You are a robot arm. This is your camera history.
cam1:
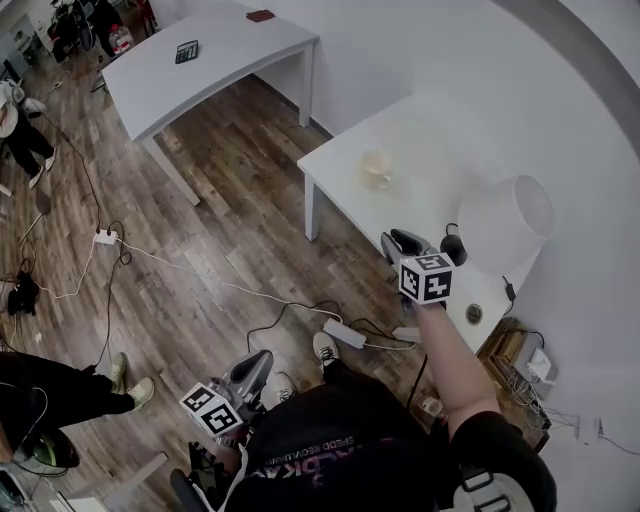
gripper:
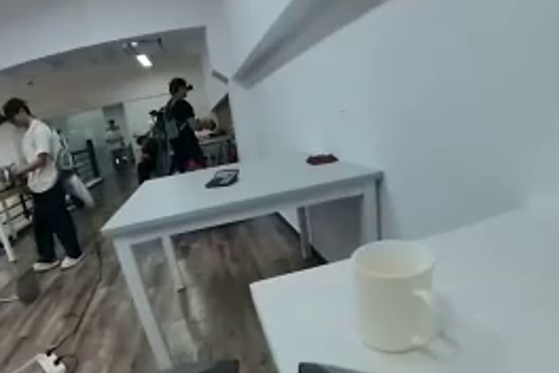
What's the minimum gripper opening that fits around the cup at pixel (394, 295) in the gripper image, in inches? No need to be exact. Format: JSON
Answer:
{"estimate_in": 3}
